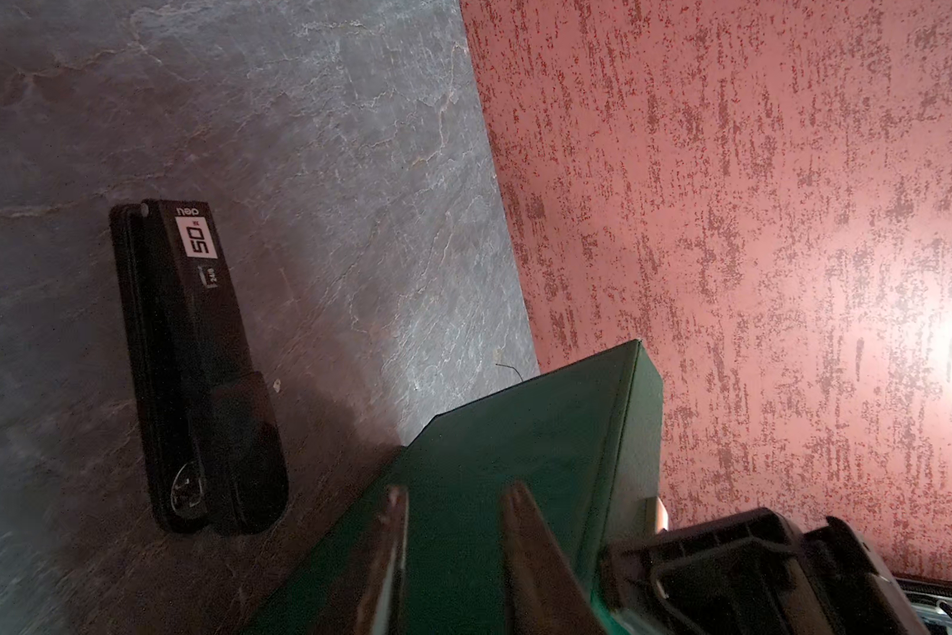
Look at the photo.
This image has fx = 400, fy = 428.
- the black stapler - width (meters): 0.06
